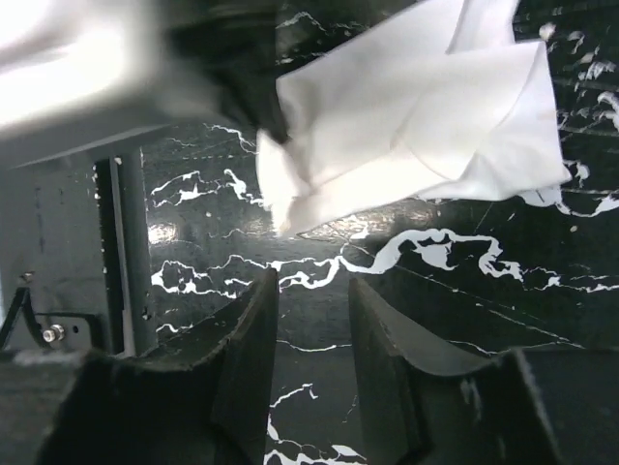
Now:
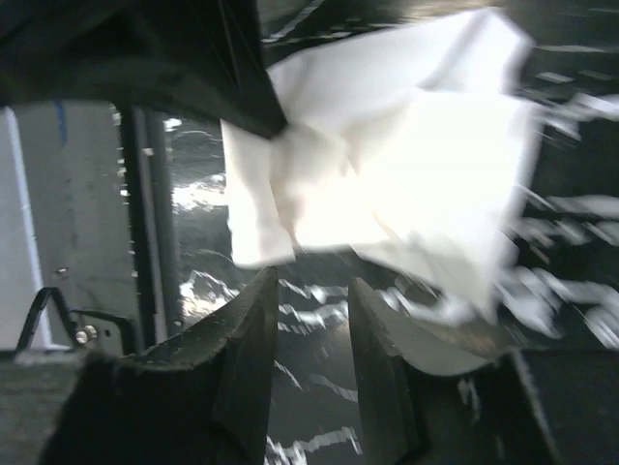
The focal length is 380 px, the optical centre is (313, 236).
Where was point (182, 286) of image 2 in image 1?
[152, 275]
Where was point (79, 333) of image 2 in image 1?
[46, 332]
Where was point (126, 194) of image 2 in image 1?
[97, 197]
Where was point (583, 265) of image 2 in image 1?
[468, 219]
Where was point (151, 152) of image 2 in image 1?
[120, 161]
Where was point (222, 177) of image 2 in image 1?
[192, 175]
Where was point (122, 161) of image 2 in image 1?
[94, 168]
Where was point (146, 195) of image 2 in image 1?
[115, 198]
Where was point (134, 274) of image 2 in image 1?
[104, 271]
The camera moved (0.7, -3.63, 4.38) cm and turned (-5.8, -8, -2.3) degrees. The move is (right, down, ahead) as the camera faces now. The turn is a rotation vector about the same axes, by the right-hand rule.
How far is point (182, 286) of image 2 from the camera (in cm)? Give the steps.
Match in image 1: (152, 275)
Lens distortion: small
With the camera's turn undone = (152, 275) rotated by (5.8, 8, 2.3) degrees = (211, 230)
Shift in y = 230 - 286 = -56 px
Pixels from centre = 230 - 236 = -6 px
Depth = (focal length * move down - pixels from centre * move ahead) / shift = (380 * (-3.63) - (-6) * 4.38) / (-56) = (-1379.4 - (-26.28)) / (-56) = -1353.12 / (-56) = 24.2 cm
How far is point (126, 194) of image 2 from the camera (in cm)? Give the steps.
Match in image 1: (97, 197)
Lens distortion: small
With the camera's turn undone = (97, 197) rotated by (5.8, 8, 2.3) degrees = (162, 154)
Shift in y = 154 - 194 = -40 px
Pixels from centre = 154 - 236 = -82 px
Depth = (focal length * move down - pixels from centre * move ahead) / shift = (380 * (-3.63) - (-82) * 4.38) / (-40) = (-1379.4 - (-359.16)) / (-40) = -1020.24 / (-40) = 25.5 cm
